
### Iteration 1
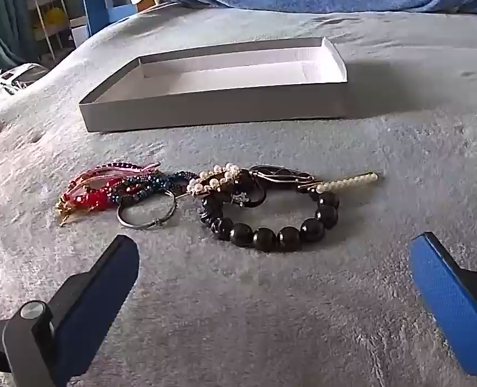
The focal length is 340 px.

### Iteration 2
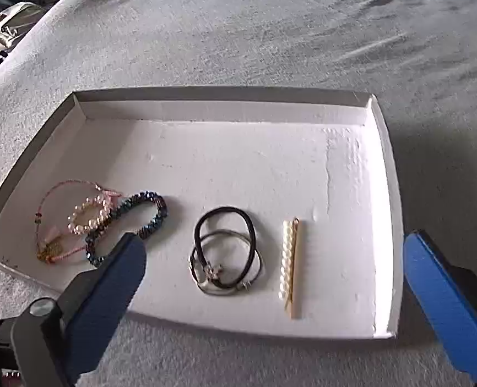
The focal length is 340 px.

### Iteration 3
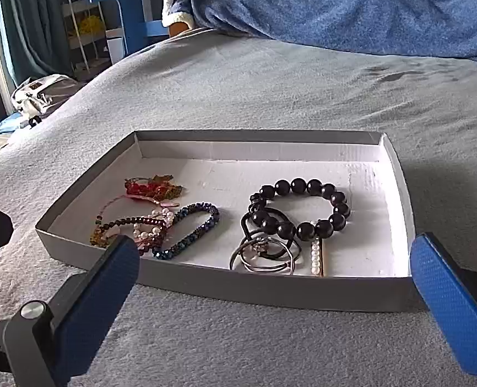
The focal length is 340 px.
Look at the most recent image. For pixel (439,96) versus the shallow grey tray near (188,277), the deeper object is pixel (439,96).
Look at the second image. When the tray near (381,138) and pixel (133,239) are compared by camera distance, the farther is the tray near (381,138).
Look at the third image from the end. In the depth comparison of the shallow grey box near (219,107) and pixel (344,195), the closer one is pixel (344,195).
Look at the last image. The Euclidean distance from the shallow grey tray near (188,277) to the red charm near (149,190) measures 14.4 centimetres.
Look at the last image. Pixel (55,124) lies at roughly 51.9 centimetres from the camera.
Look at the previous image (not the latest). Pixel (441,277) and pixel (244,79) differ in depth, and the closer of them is pixel (441,277).
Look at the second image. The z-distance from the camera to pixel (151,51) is 40.8 centimetres.
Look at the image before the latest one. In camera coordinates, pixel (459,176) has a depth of 23.1 centimetres.
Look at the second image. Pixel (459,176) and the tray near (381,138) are 8.2 centimetres apart.
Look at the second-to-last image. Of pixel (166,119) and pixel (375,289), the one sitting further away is pixel (166,119).
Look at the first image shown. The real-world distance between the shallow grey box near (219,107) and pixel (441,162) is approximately 20.9 centimetres.
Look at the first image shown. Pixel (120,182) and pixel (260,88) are 15.1 centimetres apart.
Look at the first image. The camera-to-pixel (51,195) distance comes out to 27.2 centimetres.
